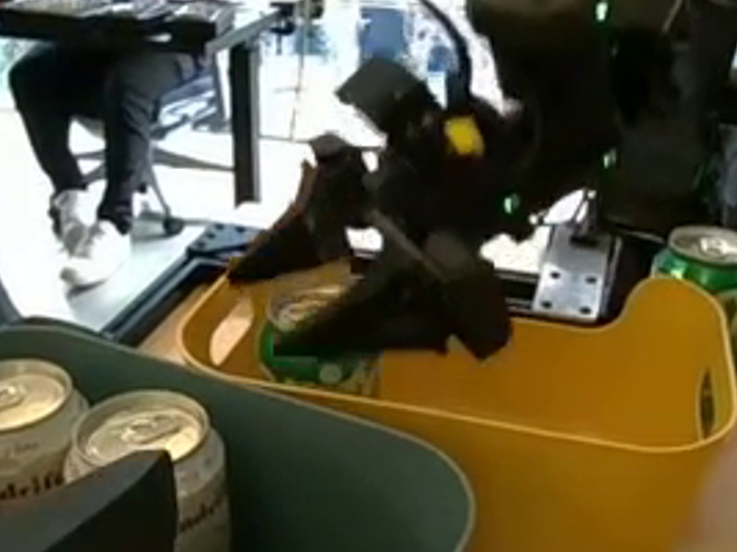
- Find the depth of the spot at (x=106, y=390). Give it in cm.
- 43.1 centimetres.
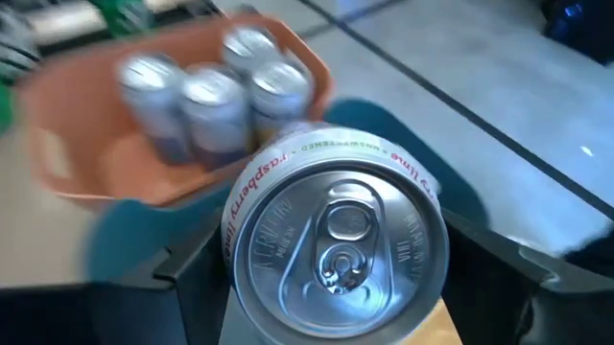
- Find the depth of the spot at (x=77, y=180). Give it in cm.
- 29.2 centimetres.
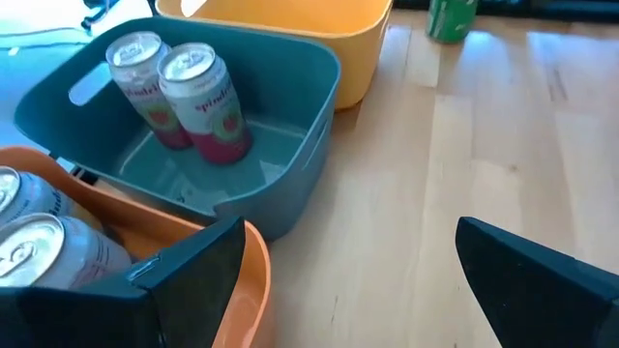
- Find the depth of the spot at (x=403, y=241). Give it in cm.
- 30.7 centimetres.
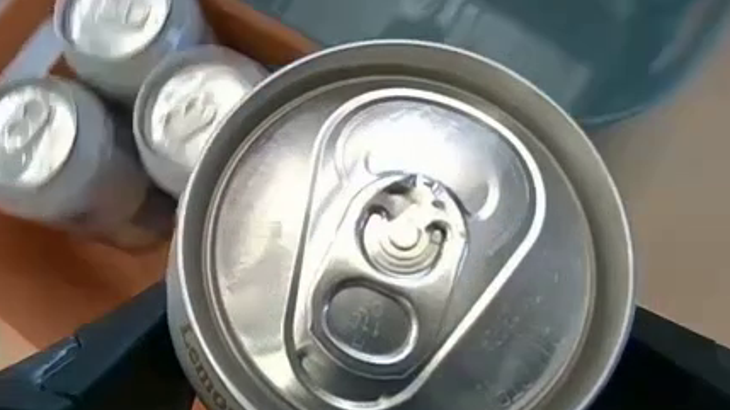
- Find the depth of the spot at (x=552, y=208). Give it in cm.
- 7.3 centimetres.
